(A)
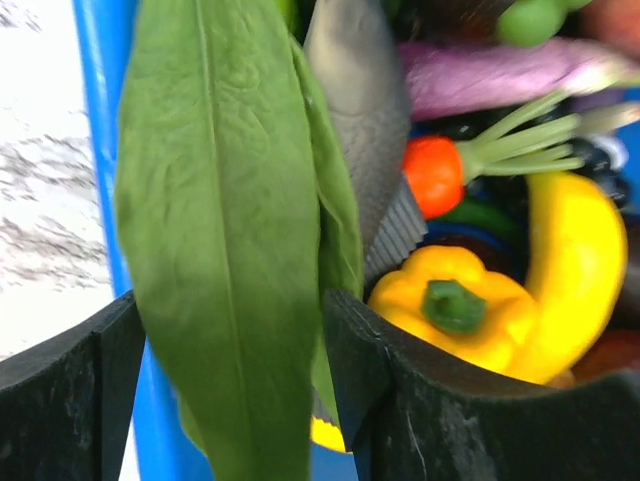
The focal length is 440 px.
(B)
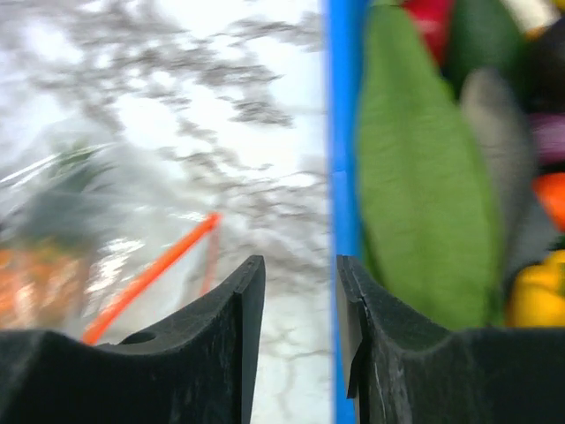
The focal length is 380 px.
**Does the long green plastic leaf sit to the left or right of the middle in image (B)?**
Right.

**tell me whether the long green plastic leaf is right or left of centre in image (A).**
Left.

